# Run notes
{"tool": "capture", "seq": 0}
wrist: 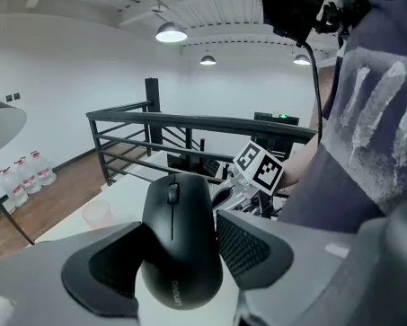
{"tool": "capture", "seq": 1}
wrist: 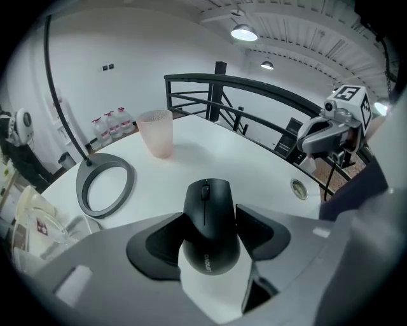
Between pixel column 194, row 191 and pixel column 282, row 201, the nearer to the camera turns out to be pixel column 194, row 191.
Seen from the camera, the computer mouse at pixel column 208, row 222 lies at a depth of 9 cm.
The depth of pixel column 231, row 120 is 321 cm.
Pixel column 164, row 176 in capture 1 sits 19 cm from the camera.
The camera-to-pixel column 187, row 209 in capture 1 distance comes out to 11 cm.
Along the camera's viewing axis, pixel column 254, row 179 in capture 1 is 21 cm out.
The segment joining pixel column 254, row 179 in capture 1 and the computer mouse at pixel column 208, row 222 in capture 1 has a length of 16 cm.
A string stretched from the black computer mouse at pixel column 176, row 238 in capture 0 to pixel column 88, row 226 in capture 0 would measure 42 cm.
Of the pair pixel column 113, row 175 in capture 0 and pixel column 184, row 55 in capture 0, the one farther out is pixel column 184, row 55 in capture 0.
